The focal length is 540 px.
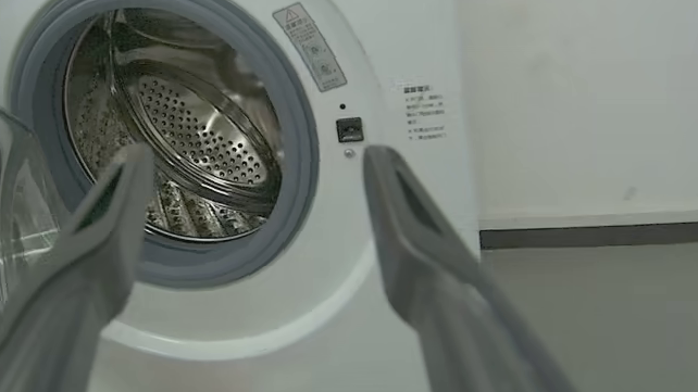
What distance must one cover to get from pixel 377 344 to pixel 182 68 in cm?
55.8

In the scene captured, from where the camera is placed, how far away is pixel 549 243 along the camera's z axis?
3.775ft

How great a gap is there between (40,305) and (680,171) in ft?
3.847

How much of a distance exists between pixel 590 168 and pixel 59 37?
0.942 meters

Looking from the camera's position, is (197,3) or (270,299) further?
(270,299)

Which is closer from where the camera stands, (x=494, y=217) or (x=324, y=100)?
(x=324, y=100)

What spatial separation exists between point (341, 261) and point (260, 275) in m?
0.091

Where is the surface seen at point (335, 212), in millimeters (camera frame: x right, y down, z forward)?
(-15, 14, 522)

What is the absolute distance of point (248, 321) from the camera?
1.949 ft

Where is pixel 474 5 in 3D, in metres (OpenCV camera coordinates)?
(0.217, -0.335, 0.963)

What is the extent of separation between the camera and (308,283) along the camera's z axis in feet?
1.840

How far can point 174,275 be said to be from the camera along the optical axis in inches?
23.07

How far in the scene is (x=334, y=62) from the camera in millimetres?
453

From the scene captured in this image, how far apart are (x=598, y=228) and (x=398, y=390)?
697 millimetres

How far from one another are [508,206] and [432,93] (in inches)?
29.36

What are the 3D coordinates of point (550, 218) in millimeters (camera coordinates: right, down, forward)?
(379, 38, 1135)

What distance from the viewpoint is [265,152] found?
2.986 ft

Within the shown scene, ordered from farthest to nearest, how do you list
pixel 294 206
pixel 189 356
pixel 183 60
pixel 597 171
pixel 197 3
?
pixel 597 171 > pixel 183 60 > pixel 189 356 > pixel 294 206 > pixel 197 3

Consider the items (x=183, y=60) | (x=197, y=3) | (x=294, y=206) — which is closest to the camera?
(x=197, y=3)

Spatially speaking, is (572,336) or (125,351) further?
(572,336)

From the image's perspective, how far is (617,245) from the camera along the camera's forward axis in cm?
113.7

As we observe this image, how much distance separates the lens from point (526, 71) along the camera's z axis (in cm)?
101.4

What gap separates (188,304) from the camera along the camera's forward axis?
599mm
